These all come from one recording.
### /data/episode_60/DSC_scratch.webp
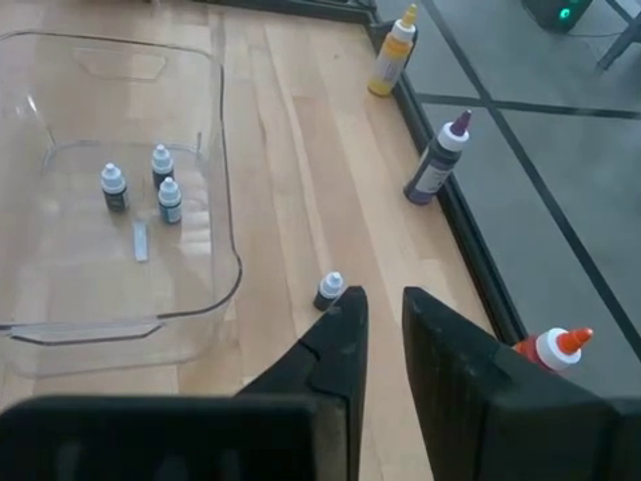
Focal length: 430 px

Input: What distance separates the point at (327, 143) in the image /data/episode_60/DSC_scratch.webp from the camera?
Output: about 50.9 cm
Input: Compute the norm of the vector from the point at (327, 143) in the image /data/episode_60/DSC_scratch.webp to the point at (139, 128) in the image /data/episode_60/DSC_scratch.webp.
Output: about 20.5 cm
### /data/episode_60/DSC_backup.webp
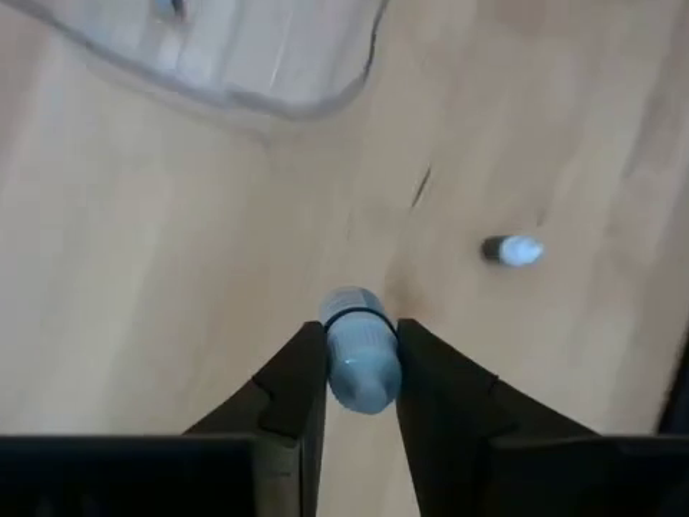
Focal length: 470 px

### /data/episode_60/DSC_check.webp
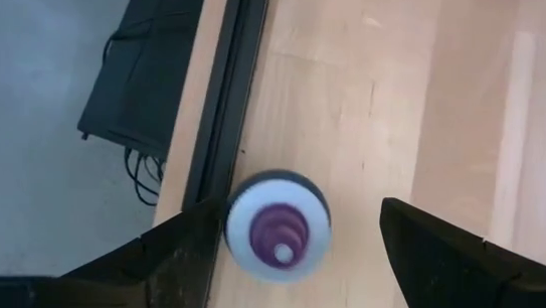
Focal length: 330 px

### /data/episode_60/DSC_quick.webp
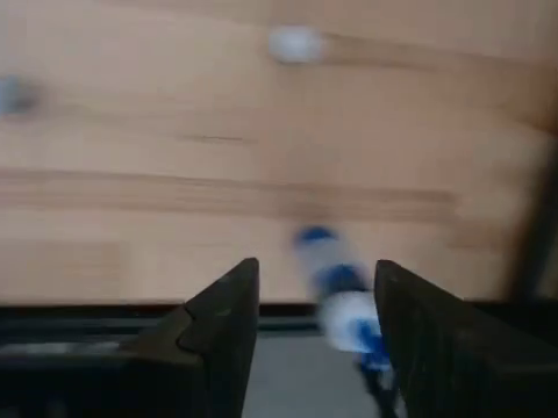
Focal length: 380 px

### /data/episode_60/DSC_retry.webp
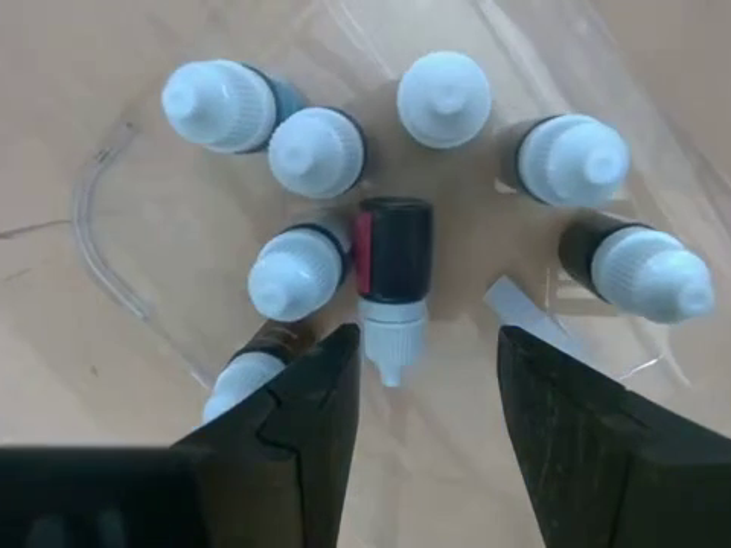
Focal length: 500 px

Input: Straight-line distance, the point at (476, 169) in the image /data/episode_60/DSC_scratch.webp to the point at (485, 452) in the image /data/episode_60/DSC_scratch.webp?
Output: about 197.8 cm
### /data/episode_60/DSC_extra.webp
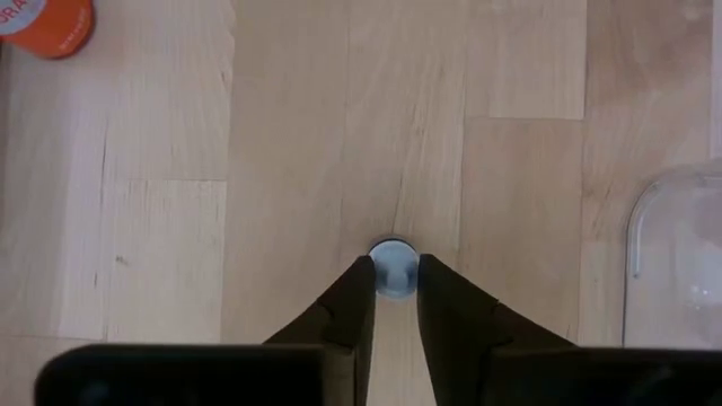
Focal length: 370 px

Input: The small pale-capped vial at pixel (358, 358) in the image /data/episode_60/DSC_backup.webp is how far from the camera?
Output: about 9.5 cm
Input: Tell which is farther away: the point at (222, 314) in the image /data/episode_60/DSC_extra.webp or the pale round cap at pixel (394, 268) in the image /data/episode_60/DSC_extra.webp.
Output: the point at (222, 314) in the image /data/episode_60/DSC_extra.webp
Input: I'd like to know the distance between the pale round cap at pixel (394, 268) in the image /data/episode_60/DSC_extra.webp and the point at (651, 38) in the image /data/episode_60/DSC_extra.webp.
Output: about 13.9 cm
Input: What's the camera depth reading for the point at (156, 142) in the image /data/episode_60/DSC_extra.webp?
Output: about 14.5 cm
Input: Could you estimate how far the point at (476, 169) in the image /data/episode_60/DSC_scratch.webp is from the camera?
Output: about 188.9 cm
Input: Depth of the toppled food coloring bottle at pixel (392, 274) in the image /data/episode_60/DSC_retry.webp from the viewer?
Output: about 11.6 cm
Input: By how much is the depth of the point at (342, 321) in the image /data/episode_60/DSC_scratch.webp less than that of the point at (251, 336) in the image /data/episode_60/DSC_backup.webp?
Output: 21.4 cm
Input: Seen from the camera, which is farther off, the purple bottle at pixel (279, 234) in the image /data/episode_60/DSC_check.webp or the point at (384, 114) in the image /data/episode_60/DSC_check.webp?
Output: the point at (384, 114) in the image /data/episode_60/DSC_check.webp
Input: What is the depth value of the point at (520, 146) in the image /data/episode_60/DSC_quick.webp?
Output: about 28.2 cm
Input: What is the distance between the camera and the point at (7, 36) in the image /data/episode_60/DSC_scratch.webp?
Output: about 33.2 cm
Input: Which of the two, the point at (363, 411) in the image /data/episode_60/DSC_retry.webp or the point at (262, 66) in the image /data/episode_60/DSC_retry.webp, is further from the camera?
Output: the point at (363, 411) in the image /data/episode_60/DSC_retry.webp
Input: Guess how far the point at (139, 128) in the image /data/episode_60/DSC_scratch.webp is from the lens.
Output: about 45.4 cm
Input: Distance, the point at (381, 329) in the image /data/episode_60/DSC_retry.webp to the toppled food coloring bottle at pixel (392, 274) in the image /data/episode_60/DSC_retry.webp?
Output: about 1.4 cm
